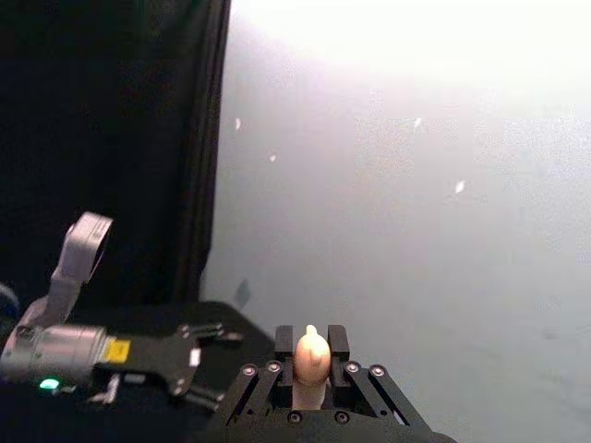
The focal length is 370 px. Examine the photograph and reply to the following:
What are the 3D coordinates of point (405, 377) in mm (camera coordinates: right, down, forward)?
(155, 216, 502)

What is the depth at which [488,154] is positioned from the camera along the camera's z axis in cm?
42.5

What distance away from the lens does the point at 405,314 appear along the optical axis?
1.663ft

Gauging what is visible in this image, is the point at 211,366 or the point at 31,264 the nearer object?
the point at 211,366

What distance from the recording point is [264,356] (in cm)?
67.6

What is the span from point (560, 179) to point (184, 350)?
42.8cm

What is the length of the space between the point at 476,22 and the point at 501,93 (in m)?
0.10

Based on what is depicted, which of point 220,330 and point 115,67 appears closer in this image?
point 220,330

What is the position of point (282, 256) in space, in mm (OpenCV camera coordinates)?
(-24, 70, 742)

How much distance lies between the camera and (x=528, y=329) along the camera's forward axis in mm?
385

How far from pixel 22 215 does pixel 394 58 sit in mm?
824

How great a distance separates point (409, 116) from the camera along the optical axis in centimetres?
51.3

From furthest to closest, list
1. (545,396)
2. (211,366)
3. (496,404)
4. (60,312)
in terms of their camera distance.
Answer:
(211,366)
(496,404)
(545,396)
(60,312)

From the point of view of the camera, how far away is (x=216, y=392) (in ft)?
1.19

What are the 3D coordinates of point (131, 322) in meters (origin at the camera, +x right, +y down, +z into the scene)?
(-0.333, 0.207, 0.742)

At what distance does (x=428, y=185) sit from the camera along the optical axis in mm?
486

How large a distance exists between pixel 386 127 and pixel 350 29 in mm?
202

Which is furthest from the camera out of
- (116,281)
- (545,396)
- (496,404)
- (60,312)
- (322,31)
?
(116,281)

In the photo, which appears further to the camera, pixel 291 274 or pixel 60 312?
pixel 291 274

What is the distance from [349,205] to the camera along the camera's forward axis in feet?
1.97

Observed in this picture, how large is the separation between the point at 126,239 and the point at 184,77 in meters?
0.45

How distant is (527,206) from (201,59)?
2.813 ft

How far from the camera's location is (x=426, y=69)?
19.45 inches
